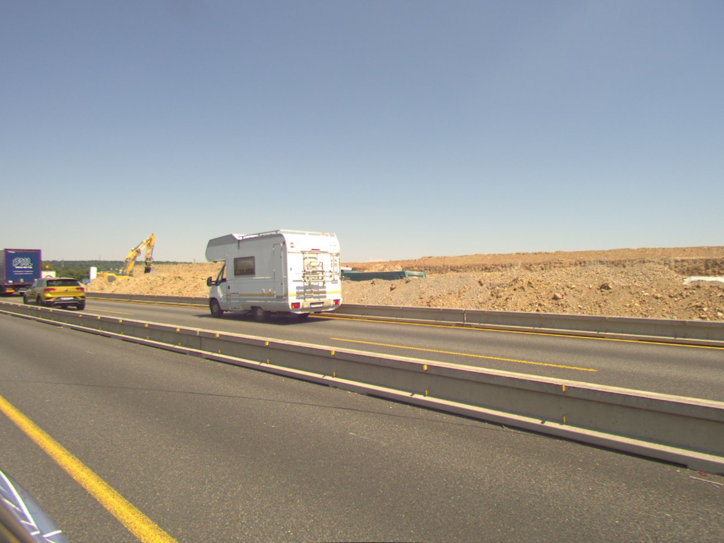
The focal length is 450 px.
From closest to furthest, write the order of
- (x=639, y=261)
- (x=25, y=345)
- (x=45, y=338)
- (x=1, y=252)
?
(x=25, y=345) < (x=45, y=338) < (x=639, y=261) < (x=1, y=252)

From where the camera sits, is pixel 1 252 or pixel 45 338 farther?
pixel 1 252

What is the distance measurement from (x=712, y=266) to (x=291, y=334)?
33293 mm

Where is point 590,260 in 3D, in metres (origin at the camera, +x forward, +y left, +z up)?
(37.30, -19.16, 0.87)

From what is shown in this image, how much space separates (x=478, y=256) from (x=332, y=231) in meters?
34.2

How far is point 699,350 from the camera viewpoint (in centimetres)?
839

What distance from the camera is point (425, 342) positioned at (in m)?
9.86

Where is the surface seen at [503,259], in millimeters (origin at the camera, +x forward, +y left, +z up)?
(43365, -13710, 1163)

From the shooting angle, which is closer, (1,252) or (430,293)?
(430,293)

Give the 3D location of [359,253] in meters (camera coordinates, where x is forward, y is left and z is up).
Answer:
(14.31, 0.09, 0.56)

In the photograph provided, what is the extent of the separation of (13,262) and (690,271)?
53074 mm

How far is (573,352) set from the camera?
837 cm

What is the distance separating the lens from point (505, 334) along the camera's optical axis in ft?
36.5

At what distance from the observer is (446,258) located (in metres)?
48.3

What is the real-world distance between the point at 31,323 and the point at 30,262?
28.4 metres

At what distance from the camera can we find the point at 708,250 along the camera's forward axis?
107 ft

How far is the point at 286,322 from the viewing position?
1419 cm

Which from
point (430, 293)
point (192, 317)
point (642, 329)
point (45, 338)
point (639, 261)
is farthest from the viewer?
point (639, 261)

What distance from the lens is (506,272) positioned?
41.7 meters

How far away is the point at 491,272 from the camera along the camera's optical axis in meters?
42.8

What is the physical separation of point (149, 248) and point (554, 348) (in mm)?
64548

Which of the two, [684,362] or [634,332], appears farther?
[634,332]

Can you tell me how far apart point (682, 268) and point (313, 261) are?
104 ft
